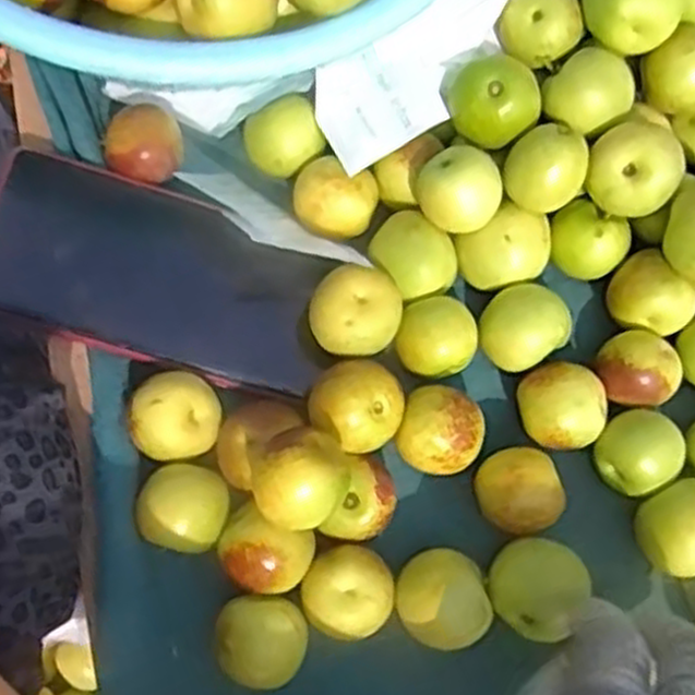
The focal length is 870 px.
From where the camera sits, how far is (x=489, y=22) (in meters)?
0.376

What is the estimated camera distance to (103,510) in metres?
0.349

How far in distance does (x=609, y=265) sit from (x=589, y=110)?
6.6 cm

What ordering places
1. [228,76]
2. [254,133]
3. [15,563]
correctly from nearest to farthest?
[15,563] → [228,76] → [254,133]

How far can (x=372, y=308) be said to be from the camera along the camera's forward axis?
1.168ft

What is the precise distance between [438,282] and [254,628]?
16.1cm

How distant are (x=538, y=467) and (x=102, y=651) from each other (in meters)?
0.192

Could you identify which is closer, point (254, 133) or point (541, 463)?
point (541, 463)

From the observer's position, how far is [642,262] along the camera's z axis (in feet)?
1.241

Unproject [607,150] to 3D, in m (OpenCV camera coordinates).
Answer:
(0.105, -0.080, 0.359)

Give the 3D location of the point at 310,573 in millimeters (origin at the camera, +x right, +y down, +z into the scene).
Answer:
(-15, 89, 342)

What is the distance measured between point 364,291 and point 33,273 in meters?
0.140

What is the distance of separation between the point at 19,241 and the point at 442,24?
0.200 meters

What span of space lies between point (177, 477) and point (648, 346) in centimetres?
20.2

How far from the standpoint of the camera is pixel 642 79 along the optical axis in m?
0.386

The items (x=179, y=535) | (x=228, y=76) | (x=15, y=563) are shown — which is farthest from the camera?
(x=179, y=535)

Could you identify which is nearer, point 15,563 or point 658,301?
point 15,563

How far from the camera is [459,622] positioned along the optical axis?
33.8cm

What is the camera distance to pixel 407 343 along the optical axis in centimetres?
36.7

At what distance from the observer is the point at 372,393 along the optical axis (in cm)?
34.8

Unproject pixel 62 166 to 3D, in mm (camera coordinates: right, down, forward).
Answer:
(-124, -79, 380)

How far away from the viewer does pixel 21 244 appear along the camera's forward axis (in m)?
0.366
